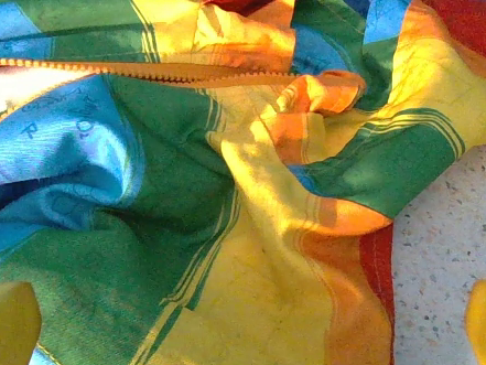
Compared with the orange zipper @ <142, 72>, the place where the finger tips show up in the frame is lower.
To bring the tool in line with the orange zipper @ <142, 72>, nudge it left.
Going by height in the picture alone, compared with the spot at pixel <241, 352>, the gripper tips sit higher.
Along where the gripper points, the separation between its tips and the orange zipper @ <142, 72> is 14 centimeters.
